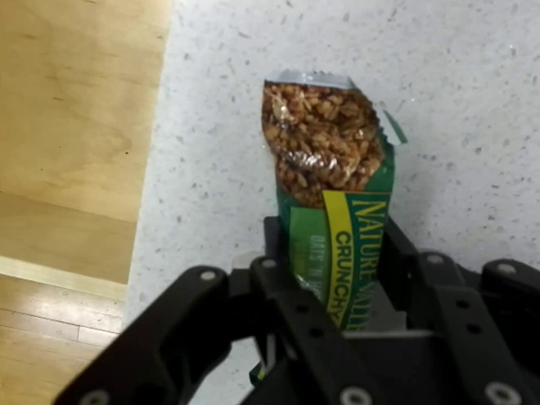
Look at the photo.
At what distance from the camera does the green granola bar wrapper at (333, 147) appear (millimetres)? 134
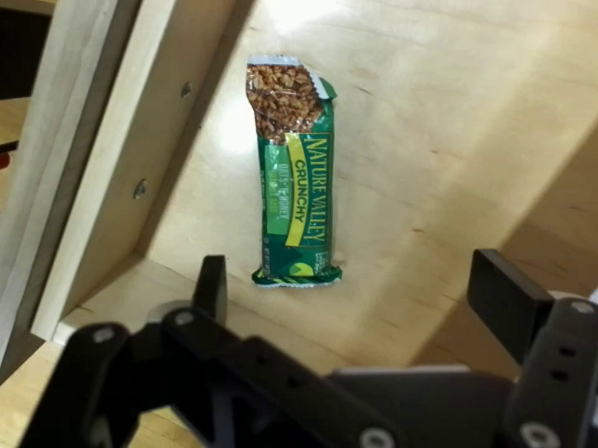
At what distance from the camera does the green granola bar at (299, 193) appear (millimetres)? 256
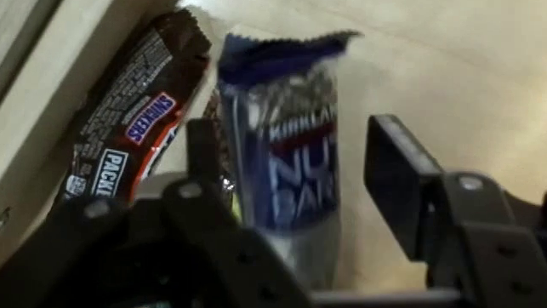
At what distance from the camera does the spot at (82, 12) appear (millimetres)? 158
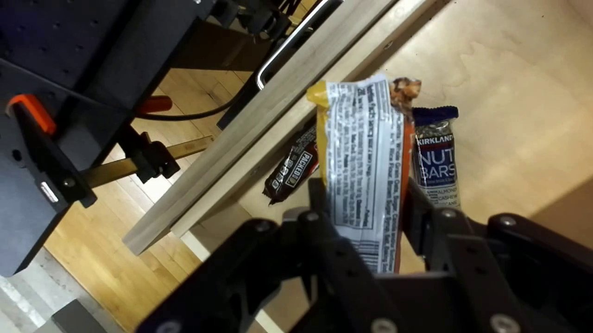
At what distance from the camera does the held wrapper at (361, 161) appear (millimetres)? 145
